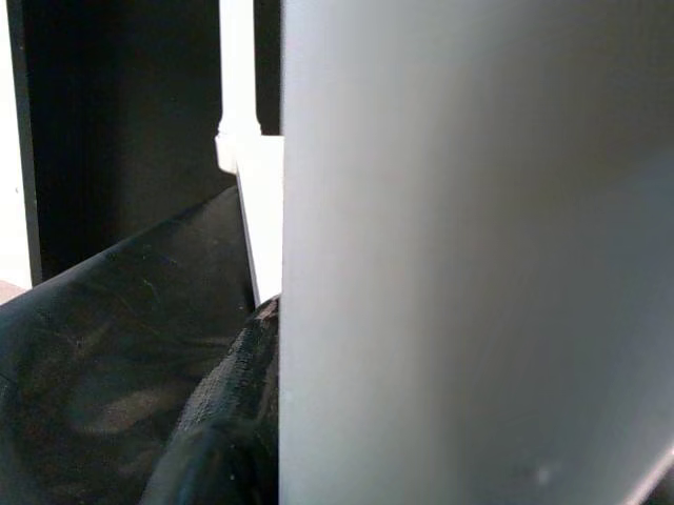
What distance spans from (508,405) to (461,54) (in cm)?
4.9

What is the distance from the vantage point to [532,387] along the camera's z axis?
0.076 meters

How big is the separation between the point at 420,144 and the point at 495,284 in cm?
1.6

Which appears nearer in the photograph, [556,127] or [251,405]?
[556,127]

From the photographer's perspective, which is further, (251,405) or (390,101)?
(251,405)

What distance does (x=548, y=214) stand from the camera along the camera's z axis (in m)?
0.041

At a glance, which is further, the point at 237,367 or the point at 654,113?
the point at 237,367

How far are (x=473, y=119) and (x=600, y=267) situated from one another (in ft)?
0.062

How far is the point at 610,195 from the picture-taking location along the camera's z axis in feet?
0.128

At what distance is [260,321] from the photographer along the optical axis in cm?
7.1

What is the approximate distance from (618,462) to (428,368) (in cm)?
2.5

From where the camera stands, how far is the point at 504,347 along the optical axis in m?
0.045

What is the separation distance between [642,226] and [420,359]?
25 millimetres

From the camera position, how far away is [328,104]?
0.171 feet

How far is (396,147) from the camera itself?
0.044m

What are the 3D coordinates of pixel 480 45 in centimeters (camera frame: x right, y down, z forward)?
(1.3, -1.9, 3.9)

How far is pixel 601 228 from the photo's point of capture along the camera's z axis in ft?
0.131

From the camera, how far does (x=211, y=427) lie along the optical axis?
66mm

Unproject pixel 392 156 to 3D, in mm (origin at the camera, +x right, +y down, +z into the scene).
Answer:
(5, -10, 44)

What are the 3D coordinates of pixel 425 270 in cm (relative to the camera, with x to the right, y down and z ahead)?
(0.9, 0.2, 4.5)

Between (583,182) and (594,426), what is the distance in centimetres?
2.8
